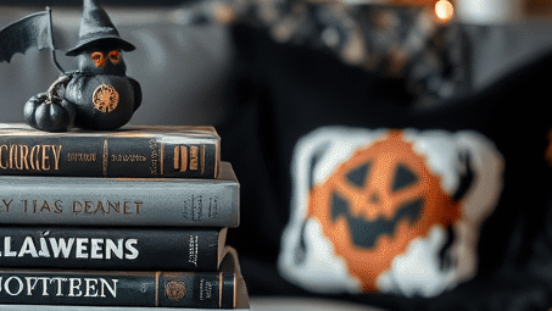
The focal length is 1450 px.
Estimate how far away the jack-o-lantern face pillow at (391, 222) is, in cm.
215.0
